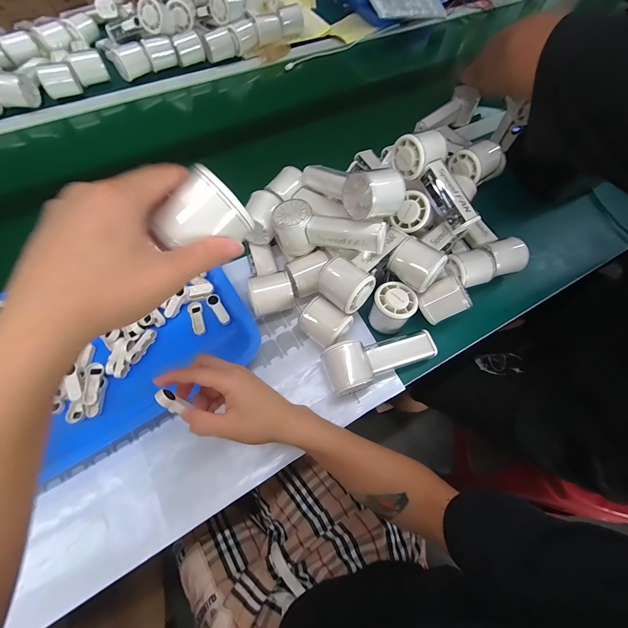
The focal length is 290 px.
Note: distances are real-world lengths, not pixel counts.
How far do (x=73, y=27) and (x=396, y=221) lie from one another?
895 millimetres

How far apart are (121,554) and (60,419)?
0.551ft

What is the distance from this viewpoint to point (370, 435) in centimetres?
111.3

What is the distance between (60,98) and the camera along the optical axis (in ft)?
2.092

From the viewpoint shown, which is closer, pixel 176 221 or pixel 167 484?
pixel 176 221

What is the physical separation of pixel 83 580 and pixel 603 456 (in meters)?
0.738

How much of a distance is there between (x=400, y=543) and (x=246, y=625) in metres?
0.245

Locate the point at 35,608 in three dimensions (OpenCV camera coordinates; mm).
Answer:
(-277, 292, 292)

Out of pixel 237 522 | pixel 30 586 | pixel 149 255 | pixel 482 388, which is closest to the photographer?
pixel 149 255

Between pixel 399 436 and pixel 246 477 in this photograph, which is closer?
pixel 246 477

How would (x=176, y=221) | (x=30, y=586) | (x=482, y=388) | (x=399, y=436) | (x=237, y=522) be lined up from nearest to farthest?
(x=176, y=221) < (x=30, y=586) < (x=237, y=522) < (x=482, y=388) < (x=399, y=436)

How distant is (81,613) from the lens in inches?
21.70

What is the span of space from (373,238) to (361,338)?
0.150 meters

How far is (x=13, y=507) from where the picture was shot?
0.510ft

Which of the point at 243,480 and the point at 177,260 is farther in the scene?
the point at 243,480

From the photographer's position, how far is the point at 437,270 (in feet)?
1.247

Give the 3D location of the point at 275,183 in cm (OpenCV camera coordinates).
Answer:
(-5.9, -20.2, 45.5)

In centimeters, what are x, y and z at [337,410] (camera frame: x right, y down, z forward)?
(3.1, 12.7, 38.6)

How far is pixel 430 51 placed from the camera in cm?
97.1

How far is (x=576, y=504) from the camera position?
0.641m

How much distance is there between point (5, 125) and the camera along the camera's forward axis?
2.056ft

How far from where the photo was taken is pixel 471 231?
0.482 m

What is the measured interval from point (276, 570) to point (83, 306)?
18.73 inches
